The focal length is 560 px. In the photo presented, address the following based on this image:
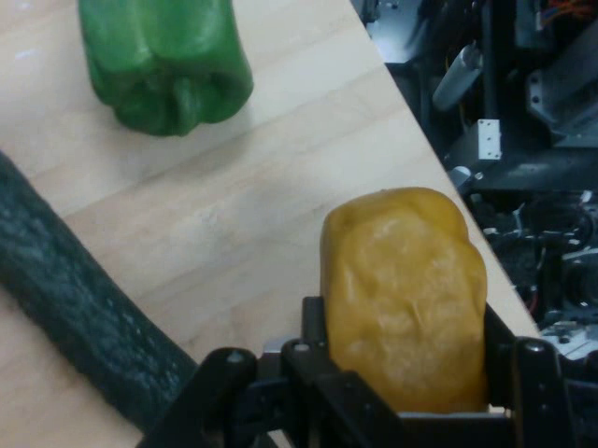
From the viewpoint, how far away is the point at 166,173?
0.263m

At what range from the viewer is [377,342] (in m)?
0.145

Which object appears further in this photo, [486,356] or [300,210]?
[300,210]

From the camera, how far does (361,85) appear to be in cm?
27.8

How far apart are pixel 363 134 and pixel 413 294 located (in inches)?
5.53

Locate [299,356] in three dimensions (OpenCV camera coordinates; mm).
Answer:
(0, 31, 130)

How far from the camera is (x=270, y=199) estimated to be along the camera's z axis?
0.872 ft

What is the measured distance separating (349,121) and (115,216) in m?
0.119

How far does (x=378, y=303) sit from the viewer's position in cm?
14.8

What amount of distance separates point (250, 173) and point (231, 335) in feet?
0.249

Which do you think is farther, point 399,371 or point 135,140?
point 135,140

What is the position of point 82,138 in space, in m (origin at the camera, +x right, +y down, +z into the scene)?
(-0.100, -0.039, 0.263)

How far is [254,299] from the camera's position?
25.9 centimetres

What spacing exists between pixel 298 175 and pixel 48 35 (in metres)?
0.134

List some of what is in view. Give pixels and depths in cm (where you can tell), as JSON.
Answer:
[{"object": "potato", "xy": [404, 299], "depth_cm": 14.8}, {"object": "cucumber", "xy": [75, 308]}]

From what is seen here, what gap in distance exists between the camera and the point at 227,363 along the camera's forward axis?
0.127 m

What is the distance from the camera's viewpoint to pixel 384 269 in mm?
151
